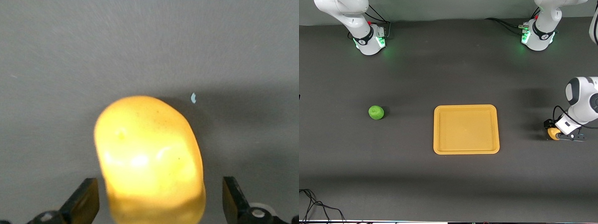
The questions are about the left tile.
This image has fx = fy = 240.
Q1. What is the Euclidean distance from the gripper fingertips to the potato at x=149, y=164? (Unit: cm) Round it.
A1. 5

